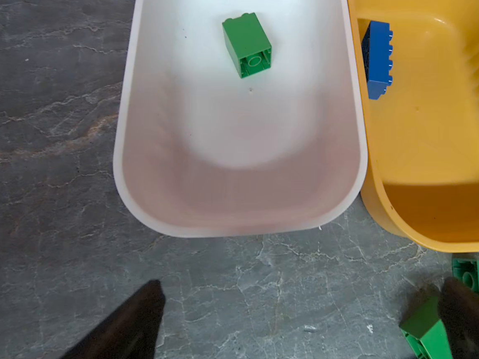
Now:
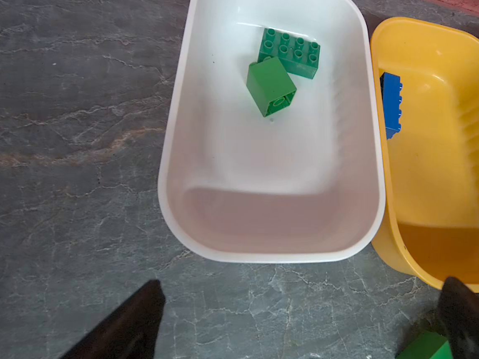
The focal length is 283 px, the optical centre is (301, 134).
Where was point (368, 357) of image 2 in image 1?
[369, 326]
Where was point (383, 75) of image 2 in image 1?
[370, 24]
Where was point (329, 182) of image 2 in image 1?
[315, 148]
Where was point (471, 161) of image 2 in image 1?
out of view
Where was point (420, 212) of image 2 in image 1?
[423, 170]
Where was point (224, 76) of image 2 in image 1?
[197, 49]
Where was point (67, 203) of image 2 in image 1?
[49, 194]
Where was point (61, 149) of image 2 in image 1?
[39, 142]
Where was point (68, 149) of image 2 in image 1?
[47, 142]
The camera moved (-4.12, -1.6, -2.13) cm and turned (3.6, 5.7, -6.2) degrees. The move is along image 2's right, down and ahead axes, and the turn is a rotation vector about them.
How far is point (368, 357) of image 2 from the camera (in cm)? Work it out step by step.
Match in image 1: (369, 326)
Lens distortion: small, but non-square pixels can throw off triangulation
Depth by eye ≈ 23.8 cm
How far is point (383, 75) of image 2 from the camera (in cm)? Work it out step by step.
Match in image 1: (370, 24)
Lens distortion: small, but non-square pixels can throw off triangulation
Depth by eye ≈ 30.8 cm
